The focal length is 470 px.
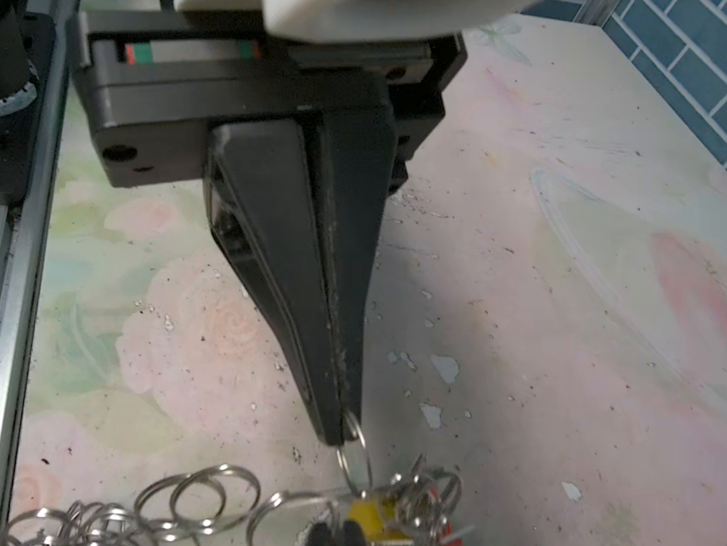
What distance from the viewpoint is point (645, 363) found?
382mm

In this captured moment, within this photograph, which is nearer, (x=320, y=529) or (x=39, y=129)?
(x=320, y=529)

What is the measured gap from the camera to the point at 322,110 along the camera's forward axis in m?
0.10

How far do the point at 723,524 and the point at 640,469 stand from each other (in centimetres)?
5.8

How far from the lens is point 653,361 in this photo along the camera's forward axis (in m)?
0.39

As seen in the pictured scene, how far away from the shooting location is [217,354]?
0.915 feet

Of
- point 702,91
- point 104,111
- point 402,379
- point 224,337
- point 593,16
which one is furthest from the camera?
point 593,16

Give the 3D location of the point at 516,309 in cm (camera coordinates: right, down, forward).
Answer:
(11.5, 2.6, 37.3)

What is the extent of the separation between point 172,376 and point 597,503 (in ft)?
0.87

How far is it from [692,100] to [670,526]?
0.57m

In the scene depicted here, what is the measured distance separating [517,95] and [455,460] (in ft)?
1.36

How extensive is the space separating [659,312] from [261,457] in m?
0.35

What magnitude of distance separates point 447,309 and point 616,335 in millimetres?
143

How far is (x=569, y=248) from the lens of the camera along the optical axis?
0.43 meters

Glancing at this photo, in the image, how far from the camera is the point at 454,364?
32.7 cm

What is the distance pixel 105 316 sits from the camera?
0.27 metres

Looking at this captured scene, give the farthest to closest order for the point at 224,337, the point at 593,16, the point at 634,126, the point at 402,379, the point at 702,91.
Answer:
the point at 593,16 → the point at 702,91 → the point at 634,126 → the point at 402,379 → the point at 224,337

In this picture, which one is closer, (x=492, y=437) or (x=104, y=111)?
(x=104, y=111)

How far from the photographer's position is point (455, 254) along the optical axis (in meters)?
0.39

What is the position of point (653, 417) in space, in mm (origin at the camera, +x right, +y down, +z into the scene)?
(204, 96, 354)

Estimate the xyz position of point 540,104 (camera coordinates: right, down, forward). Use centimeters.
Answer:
(20.1, -18.1, 56.3)

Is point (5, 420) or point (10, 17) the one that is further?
point (10, 17)

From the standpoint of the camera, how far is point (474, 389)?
32.1 centimetres
